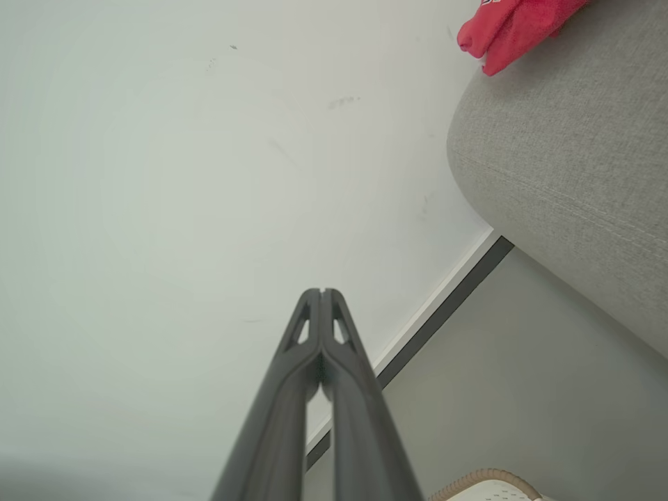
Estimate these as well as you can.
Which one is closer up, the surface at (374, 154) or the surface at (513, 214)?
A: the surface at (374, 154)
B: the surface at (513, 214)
B
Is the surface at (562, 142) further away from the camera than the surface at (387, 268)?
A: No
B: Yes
A
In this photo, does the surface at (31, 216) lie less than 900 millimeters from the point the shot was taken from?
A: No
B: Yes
B
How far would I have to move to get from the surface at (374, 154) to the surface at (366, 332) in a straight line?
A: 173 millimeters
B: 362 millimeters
B
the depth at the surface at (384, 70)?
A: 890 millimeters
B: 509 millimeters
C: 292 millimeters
B
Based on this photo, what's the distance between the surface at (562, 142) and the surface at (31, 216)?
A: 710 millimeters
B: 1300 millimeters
A
